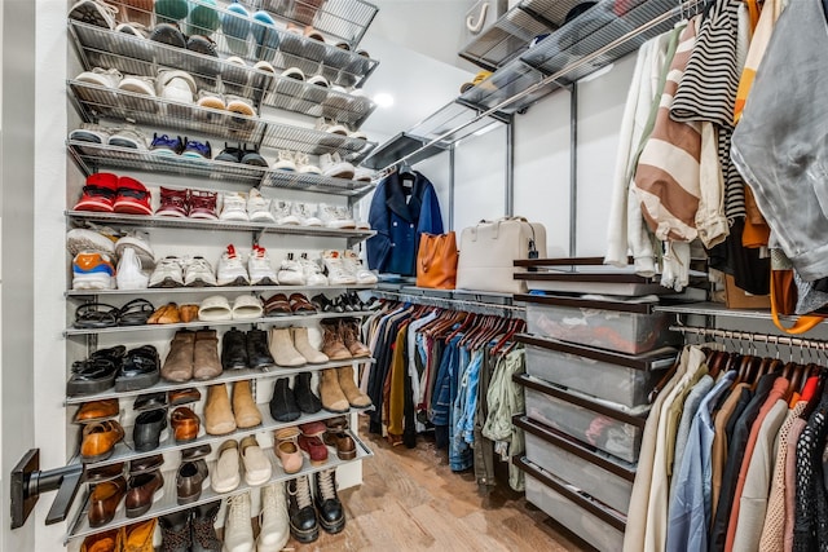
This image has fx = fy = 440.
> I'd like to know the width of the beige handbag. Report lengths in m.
0.40 meters
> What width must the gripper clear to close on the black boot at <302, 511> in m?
0.09 meters
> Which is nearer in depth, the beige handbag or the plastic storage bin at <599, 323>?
the plastic storage bin
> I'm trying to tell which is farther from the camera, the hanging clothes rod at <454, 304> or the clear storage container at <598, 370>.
the hanging clothes rod
